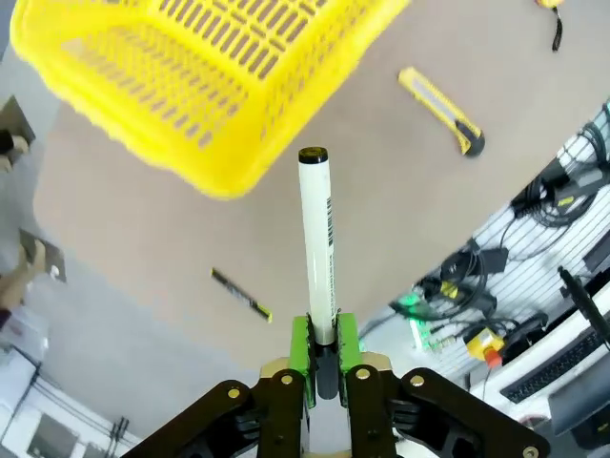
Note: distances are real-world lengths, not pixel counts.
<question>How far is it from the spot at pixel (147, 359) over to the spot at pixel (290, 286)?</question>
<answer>about 2.115 m</answer>
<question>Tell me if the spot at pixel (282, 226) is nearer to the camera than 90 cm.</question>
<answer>yes</answer>
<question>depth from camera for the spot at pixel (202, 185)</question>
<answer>about 0.242 m</answer>
